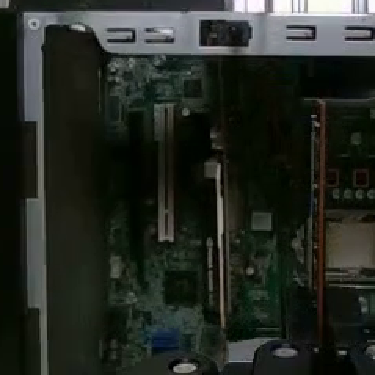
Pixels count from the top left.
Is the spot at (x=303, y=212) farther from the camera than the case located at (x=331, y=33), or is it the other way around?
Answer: the spot at (x=303, y=212)
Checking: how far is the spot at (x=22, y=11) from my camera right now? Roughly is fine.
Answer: 10 inches
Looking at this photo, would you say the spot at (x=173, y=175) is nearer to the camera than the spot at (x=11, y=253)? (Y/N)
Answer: N
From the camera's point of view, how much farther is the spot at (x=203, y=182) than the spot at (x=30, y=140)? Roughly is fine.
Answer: 6 inches
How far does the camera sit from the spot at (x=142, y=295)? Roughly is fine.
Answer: 17 inches
